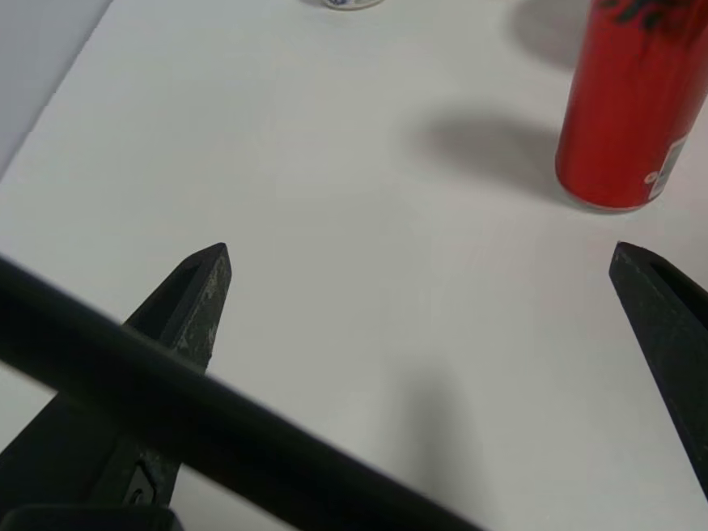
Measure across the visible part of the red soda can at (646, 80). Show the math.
Actual size: about 5.7 cm
Edges: (580, 52), (702, 104)
Size in the image = sqrt((702 - 580)^2 + (104 - 52)^2) = 133 px
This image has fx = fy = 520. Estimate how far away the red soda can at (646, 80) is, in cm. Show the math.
Distance = focal length * actual size / size in the image = 520 * 5.7 / 133 = 22.3 cm
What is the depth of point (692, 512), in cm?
17.4
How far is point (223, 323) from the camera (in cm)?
24.6
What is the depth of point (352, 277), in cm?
25.5
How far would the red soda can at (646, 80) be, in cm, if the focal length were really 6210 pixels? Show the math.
Distance = focal length * actual size / size in the image = 6210 * 5.7 / 133 = 266.1 cm
